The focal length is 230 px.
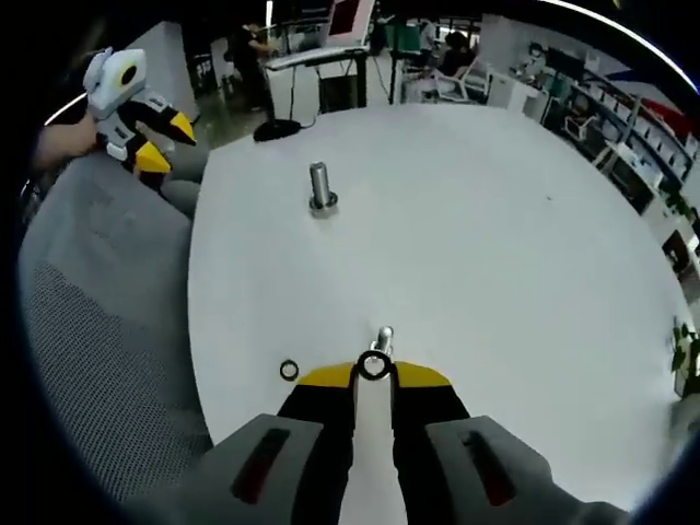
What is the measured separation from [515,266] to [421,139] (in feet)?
1.04

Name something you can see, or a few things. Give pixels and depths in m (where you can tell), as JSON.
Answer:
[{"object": "small threaded stud", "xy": [384, 336], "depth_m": 0.142}, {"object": "big stud", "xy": [321, 186], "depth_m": 0.247}, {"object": "small metal washer", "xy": [373, 365]}, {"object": "white table", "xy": [493, 241], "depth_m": 0.259}]

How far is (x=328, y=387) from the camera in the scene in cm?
7.9

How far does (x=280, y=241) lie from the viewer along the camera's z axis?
25.6 cm

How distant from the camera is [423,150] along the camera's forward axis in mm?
385

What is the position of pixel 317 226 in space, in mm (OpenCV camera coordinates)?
(-60, -40, 268)

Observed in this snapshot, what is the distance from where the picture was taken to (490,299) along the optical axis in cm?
21.4

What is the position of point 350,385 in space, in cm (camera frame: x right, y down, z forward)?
(-0.7, 5.0, 8.3)

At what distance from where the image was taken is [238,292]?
0.707ft

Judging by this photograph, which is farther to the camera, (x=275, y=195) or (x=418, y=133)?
(x=418, y=133)

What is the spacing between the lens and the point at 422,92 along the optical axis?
6.425ft

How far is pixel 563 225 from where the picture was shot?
28.6 centimetres

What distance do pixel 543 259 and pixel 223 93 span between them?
462.5cm

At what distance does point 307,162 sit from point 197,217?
206mm

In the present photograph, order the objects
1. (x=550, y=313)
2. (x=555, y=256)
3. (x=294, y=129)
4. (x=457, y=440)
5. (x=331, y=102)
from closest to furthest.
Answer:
(x=457, y=440)
(x=550, y=313)
(x=555, y=256)
(x=294, y=129)
(x=331, y=102)

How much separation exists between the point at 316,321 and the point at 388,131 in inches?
16.09

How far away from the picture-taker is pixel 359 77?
2.127 ft

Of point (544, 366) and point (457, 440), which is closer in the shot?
point (457, 440)
